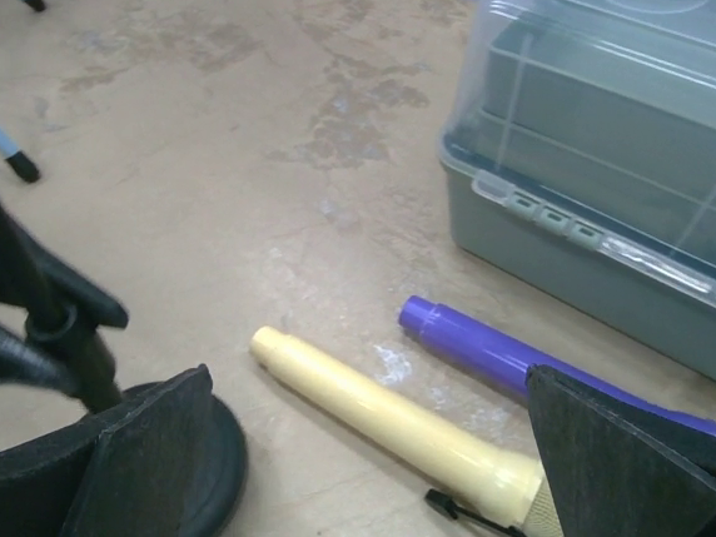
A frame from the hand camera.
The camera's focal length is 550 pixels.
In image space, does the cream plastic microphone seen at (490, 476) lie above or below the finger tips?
below
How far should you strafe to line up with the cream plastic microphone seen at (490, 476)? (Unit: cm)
6.7 cm to the right
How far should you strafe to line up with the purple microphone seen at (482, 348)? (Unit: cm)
7.5 cm to the right
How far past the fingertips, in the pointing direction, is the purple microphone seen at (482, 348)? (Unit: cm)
13.7 cm
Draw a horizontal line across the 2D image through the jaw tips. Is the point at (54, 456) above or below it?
below
